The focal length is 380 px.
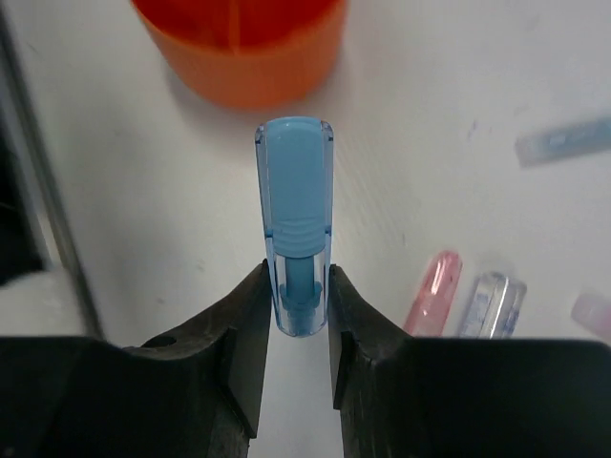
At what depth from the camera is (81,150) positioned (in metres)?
0.296

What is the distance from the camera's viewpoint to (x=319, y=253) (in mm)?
138

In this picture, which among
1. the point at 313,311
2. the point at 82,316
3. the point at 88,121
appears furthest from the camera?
the point at 88,121

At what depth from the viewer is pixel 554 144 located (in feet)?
0.989

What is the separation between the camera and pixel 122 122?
0.983 feet

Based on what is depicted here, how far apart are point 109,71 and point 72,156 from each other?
7.8cm

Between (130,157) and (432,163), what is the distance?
24.0cm

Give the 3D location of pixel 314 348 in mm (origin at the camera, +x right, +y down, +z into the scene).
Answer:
(0, 90, 275)

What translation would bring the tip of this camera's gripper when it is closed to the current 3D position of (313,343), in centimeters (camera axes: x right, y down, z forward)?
(0.6, 6.7, 12.6)

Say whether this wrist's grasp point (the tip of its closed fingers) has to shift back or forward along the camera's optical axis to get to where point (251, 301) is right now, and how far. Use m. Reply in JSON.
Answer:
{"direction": "back", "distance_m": 0.046}

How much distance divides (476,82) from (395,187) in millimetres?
115

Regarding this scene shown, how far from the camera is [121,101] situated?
302 mm

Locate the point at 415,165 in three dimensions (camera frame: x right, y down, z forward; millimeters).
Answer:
(81, -48, 298)

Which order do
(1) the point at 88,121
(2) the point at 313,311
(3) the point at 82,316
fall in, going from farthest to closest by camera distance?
(1) the point at 88,121 → (3) the point at 82,316 → (2) the point at 313,311

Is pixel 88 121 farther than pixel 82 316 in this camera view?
Yes

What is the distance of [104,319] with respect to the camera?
0.276 m

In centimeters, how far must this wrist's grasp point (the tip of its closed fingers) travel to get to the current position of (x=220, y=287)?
14.9

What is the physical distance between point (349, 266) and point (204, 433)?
0.223m

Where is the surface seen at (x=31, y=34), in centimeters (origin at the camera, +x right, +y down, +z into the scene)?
(-23.7, -16.0, 31.0)

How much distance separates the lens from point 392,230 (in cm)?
28.9

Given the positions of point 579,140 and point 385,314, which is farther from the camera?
point 579,140

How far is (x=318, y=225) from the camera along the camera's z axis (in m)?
0.134

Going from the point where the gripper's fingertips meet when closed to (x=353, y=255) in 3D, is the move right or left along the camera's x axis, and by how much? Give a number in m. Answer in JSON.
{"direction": "right", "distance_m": 0.036}

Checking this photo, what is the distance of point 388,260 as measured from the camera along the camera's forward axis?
286 millimetres

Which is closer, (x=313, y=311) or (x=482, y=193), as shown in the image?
(x=313, y=311)

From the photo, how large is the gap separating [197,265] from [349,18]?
241 mm

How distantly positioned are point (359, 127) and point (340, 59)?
0.062 meters
